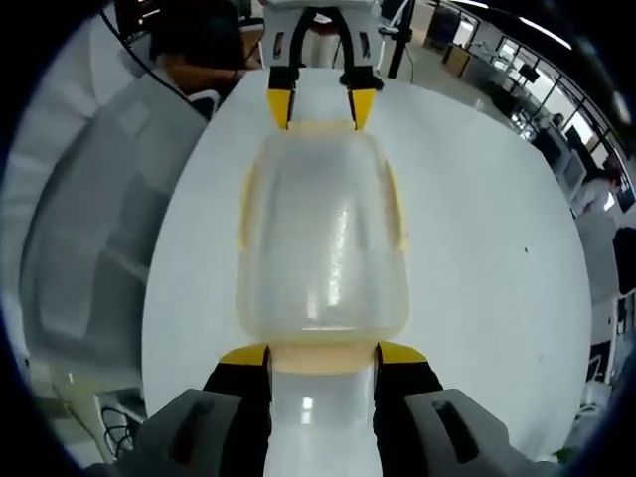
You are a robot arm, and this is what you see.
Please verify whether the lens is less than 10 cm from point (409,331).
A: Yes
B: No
B
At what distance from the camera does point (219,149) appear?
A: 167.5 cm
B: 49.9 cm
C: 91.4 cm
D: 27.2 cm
D
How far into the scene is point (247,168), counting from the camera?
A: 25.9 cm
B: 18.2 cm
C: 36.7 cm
A
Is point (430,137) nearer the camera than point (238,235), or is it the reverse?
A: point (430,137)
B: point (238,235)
B
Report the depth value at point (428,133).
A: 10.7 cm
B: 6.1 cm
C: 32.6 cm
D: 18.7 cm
C
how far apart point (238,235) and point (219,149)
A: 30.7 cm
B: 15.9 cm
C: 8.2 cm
B
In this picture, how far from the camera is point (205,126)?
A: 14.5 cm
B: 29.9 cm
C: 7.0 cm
B
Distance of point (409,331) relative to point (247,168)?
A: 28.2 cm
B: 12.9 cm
A
